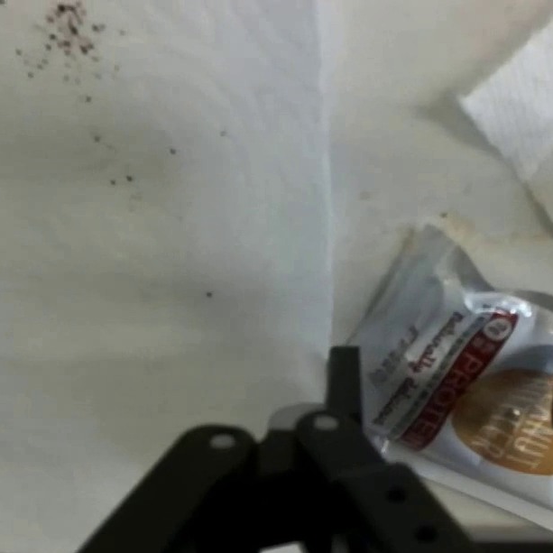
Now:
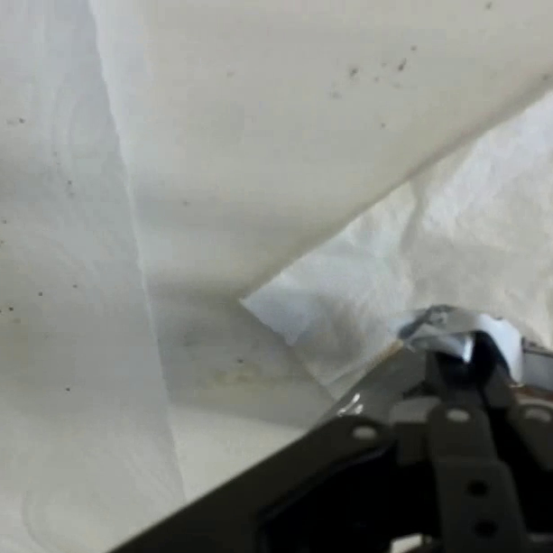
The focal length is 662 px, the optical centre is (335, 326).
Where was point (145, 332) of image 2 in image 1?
[307, 177]
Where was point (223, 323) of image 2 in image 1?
[424, 151]
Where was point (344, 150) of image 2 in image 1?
out of view
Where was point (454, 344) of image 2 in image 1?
moved
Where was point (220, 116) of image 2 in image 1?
out of view
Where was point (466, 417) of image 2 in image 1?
on the gripper
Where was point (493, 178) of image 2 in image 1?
out of view
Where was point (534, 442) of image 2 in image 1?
on the gripper
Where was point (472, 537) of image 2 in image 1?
on the gripper
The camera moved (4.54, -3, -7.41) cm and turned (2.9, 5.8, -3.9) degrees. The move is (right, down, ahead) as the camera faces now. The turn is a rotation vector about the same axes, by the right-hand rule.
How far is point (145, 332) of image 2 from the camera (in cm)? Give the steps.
Same point in image 1: (307, 177)
Lens distortion: small
With the camera's turn undone = (307, 177) rotated by (-2.9, -5.8, 3.9) degrees = (249, 207)
Disparity in y = 207 - 332 = -125 px
Pixels from centre = 207 - 326 = -119 px
Depth = (focal length · move down - pixels from centre · move ahead) / disparity = (662 · (-3) - (-119) · (-7.41)) / (-125) = (-1986 - 881.79) / (-125) = -2867.79 / (-125) = 22.9 cm
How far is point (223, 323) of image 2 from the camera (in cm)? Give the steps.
Same point in image 1: (424, 151)
Lens distortion: small
With the camera's turn undone = (424, 151) rotated by (-2.9, -5.8, 3.9) degrees = (366, 192)
Disparity in x = 366 - 223 = 143 px
Pixels from centre = 366 - 335 = 31 px
Depth = (focal length · move right - pixels from centre · move ahead) / disparity = (662 · 4.54 - 31 · (-7.41)) / 143 = (3005.48 - (-229.71)) / 143 = 3235.19 / 143 = 22.6 cm
